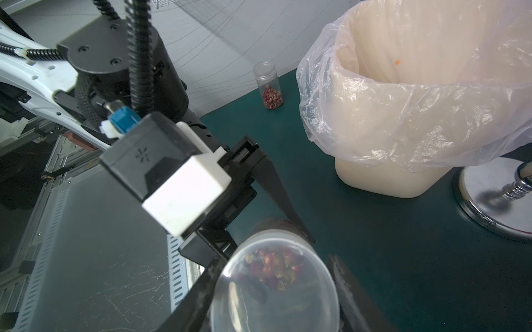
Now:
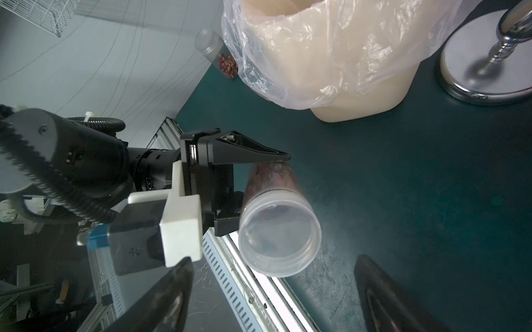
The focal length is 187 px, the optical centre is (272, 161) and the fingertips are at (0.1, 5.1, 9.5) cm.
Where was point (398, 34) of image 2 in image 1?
[463, 136]
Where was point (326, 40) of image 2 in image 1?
[399, 114]
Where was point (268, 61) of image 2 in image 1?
[339, 107]
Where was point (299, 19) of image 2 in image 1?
[385, 88]
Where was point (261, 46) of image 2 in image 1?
[341, 93]
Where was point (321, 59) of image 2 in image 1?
[388, 126]
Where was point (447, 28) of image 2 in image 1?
[499, 150]
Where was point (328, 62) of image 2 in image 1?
[392, 132]
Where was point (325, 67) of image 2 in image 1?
[388, 134]
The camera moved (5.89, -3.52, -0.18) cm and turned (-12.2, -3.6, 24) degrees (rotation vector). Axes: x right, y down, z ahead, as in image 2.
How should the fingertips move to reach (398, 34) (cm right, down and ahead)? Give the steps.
In image 1: (463, 136)
Lens distortion: small
Without the rotation = (463, 136) rotated by (12.2, 3.6, -24) degrees = (470, -4)
Parallax in x = 470 - 398 = 72 px
Pixels from centre = 470 - 272 = 198 px
Depth = (focal length * move right - pixels from centre * move ahead) / parallax = (187 * 5.89 - 198 * (-0.18)) / 72 = (1101.43 - (-35.64)) / 72 = 1137.07 / 72 = 15.8 cm
Right of the camera ~ 10.6 cm
Down from the camera ~ -10.0 cm
From the fingertips = (right, down, depth) - fingertips = (10.6, -10.0, 15.8) - (0.1, 5.1, 9.5) = (10.5, -15.1, 6.3) cm
Between the fingers? no
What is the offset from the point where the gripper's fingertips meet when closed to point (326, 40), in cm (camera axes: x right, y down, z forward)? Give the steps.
In image 1: (399, 114)
Lens distortion: small
Without the rotation = (399, 114) rotated by (12.2, 3.6, -24) degrees = (388, 6)
Parallax in x = 388 - 326 = 62 px
Pixels from centre = 388 - 272 = 116 px
Depth = (focal length * move right - pixels from centre * move ahead) / parallax = (187 * 5.89 - 116 * (-0.18)) / 62 = (1101.43 - (-20.88)) / 62 = 1122.31 / 62 = 18.1 cm
Right of the camera ~ 5.2 cm
Down from the camera ~ -10.9 cm
From the fingertips = (right, down, depth) - fingertips = (5.2, -10.9, 18.1) - (0.1, 5.1, 9.5) = (5.1, -16.0, 8.6) cm
Between the fingers? no
